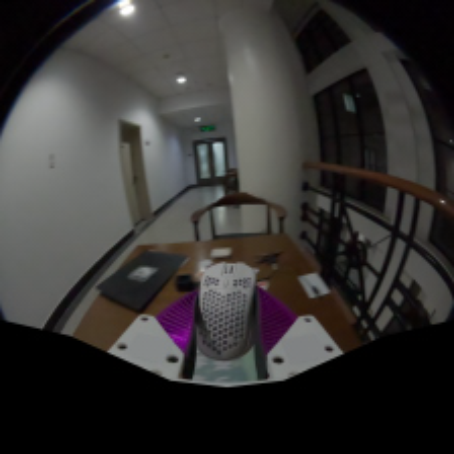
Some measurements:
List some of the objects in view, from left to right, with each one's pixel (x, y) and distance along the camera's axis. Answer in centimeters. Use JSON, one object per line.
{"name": "white card", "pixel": [140, 274], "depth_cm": 54.5}
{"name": "black laptop", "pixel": [144, 276], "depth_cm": 53.3}
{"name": "small black box", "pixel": [183, 282], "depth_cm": 47.6}
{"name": "small white box", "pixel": [225, 252], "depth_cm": 65.3}
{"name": "wooden chair", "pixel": [238, 197], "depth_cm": 145.4}
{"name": "white card", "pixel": [313, 284], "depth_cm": 44.8}

